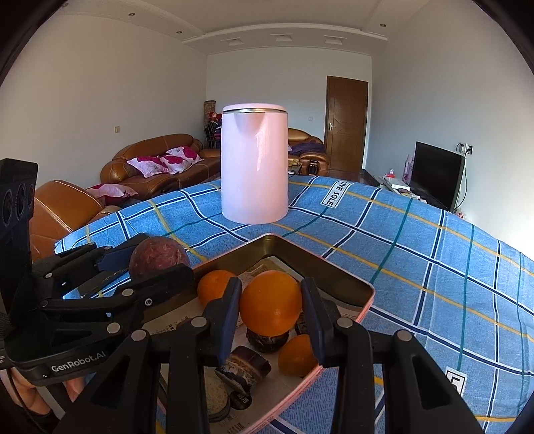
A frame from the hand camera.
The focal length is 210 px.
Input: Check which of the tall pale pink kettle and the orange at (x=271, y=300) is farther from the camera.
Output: Probably the tall pale pink kettle.
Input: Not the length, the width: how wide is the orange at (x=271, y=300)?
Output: That'd be about 3.4 centimeters.
